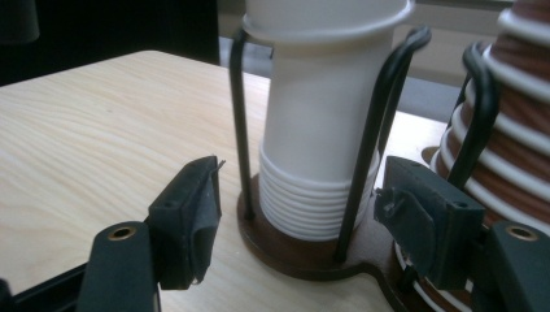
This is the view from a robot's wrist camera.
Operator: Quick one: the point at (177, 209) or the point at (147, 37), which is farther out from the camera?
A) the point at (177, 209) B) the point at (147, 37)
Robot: B)
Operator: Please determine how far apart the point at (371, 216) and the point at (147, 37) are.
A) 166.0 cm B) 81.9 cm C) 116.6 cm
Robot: C)
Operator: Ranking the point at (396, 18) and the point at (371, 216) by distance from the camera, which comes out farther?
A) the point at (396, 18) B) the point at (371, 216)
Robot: B)
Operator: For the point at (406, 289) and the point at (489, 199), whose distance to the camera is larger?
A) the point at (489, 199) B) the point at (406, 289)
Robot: B)
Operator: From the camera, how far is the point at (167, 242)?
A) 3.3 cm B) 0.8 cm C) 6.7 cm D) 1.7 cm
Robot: C)
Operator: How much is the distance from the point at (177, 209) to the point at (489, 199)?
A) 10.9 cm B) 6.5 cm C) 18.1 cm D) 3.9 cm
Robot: A)
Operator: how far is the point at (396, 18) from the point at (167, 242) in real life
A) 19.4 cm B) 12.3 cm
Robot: B)
